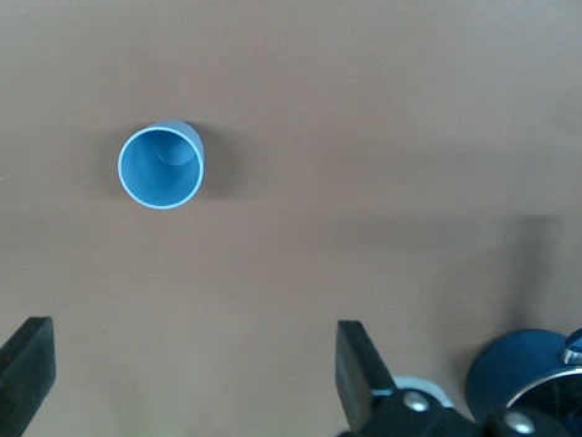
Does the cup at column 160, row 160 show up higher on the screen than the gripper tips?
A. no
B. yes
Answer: B
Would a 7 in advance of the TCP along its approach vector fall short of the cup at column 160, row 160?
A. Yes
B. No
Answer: A
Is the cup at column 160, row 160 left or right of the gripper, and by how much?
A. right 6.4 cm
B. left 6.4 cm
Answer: B
